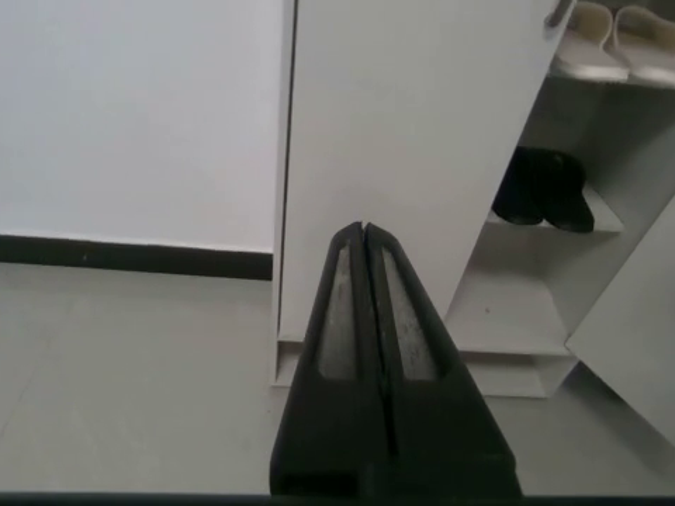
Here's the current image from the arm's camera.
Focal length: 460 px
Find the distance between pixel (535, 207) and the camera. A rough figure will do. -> The depth is 63 centimetres.
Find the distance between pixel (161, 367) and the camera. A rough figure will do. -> The depth is 75 centimetres.
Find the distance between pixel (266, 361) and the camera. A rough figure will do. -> The depth is 78 centimetres.
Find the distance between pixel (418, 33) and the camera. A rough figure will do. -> The depth is 39 centimetres.
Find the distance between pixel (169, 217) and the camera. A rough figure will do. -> The depth is 83 centimetres.
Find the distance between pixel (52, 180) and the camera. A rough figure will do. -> The depth is 78 centimetres.
